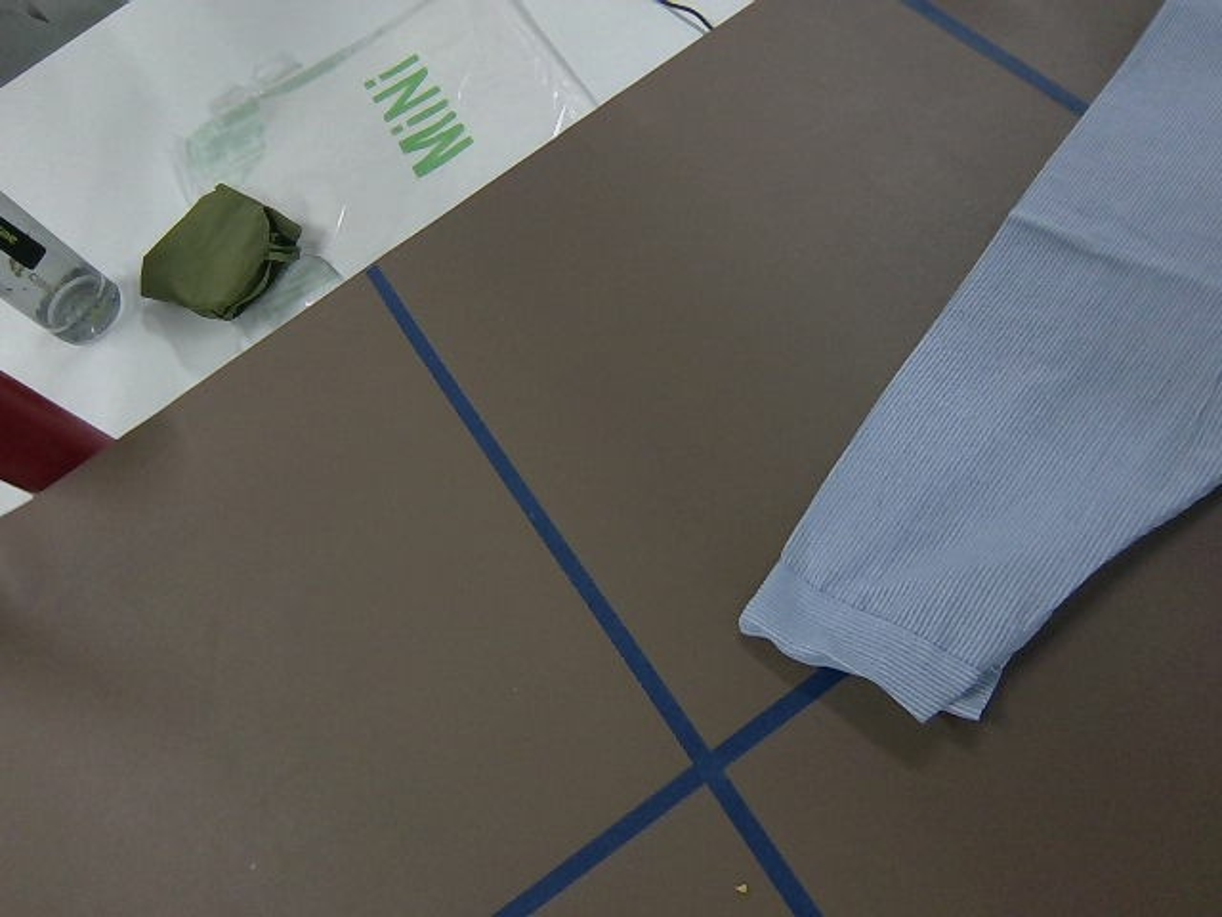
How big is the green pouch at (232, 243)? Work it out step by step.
Real span ≈ 10.8 cm
Edge pixels: (176, 302), (268, 207)
Apparent span = √((268 − 176)² + (302 − 207)²) = 132 px
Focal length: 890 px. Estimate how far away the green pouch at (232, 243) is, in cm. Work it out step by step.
Depth = focal length × real span / apparent span = 890 × 10.8 / 132 = 72.8 cm
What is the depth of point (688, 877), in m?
0.398
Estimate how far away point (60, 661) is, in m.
0.527
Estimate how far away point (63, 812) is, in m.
0.485
